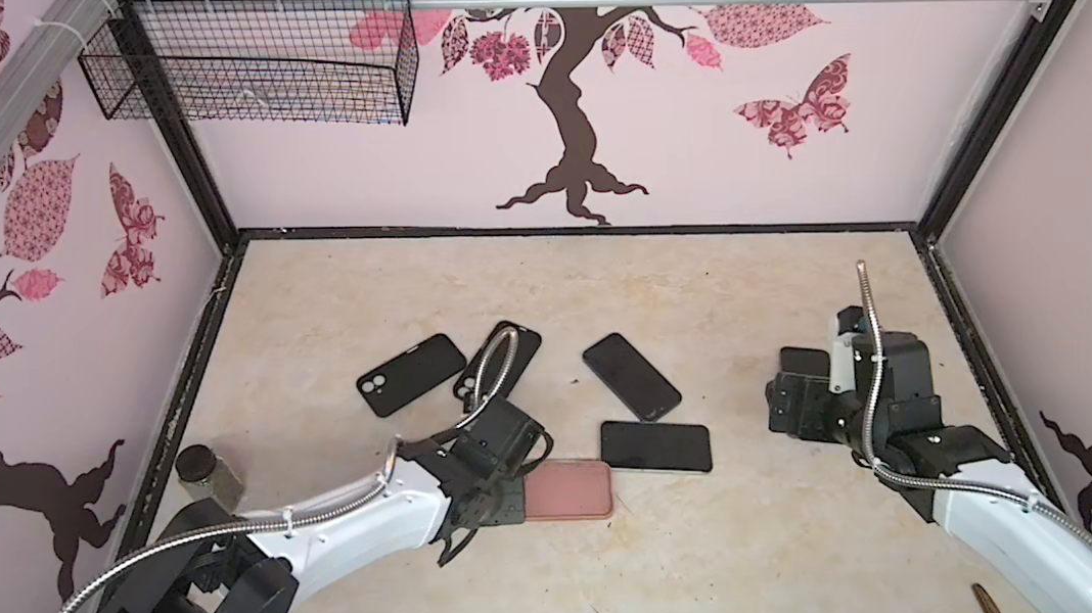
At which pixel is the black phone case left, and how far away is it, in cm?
(399, 380), 105.1 cm
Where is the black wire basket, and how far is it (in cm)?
(337, 61), 82.1 cm
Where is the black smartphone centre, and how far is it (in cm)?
(613, 359), 108.2 cm
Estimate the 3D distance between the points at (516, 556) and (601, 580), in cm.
10.5
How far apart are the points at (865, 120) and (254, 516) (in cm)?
104.9
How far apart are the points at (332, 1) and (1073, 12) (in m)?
0.946
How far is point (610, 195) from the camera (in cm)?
124.0
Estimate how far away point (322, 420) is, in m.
1.010
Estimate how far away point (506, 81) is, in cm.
108.0
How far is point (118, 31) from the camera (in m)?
0.935
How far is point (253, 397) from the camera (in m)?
1.033
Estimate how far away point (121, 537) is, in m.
0.951
